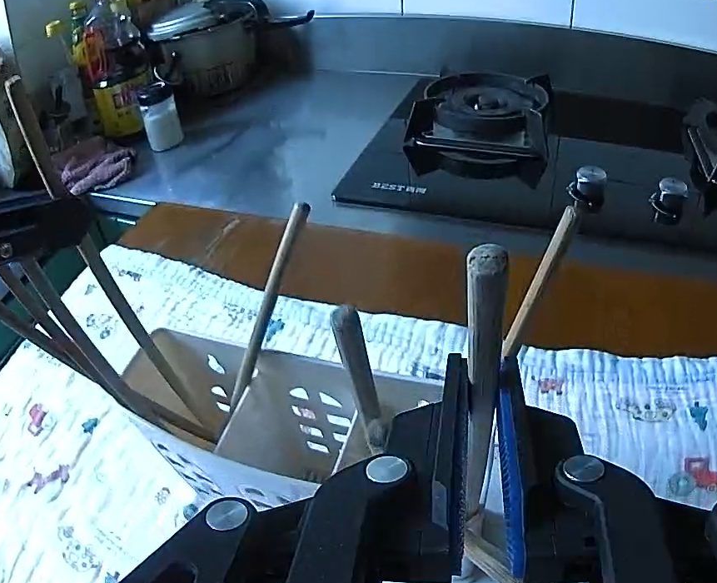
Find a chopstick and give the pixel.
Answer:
(542, 271)

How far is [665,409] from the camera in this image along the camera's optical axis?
349mm

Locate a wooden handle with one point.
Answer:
(483,326)

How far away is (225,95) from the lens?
3.212 feet

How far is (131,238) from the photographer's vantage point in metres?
0.622

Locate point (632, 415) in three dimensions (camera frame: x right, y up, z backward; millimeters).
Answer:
(208, -102, -352)

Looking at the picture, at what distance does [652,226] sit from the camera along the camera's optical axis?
545 millimetres

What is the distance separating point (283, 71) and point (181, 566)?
1119 millimetres

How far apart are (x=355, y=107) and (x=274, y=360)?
0.699 metres

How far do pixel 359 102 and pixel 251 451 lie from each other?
0.738m

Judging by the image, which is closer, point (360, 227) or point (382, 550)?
point (382, 550)

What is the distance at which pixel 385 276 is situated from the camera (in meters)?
0.516

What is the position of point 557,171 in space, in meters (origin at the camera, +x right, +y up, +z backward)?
(0.269, 0.164, -0.650)

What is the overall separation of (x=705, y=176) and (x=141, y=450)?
30.49 inches

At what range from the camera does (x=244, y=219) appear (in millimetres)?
622

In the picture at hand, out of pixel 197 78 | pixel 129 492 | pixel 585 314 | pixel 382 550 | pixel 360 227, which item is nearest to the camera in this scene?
pixel 382 550

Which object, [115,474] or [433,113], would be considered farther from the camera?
[433,113]

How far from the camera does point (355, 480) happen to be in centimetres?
8.2

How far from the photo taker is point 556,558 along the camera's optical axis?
0.213ft
